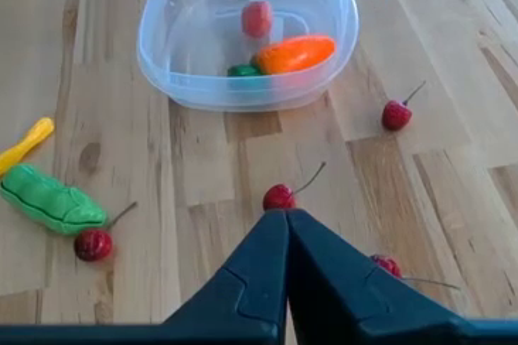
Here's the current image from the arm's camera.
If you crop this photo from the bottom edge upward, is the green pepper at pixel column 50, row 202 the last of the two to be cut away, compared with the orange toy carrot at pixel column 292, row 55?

no

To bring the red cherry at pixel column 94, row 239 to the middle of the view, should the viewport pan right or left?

left

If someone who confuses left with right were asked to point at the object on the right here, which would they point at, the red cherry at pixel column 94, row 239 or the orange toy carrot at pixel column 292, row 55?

the red cherry

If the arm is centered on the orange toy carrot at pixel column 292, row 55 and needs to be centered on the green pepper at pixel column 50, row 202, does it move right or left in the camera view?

left

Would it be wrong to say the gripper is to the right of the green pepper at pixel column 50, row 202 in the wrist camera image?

no

